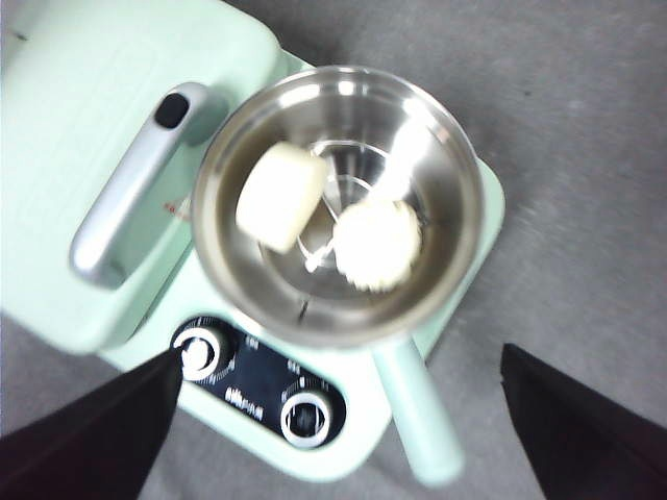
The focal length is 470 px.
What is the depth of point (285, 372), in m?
0.32
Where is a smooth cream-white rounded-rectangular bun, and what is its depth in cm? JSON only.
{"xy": [283, 188], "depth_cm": 25.8}
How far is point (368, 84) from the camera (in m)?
0.25
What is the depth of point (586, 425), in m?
0.09
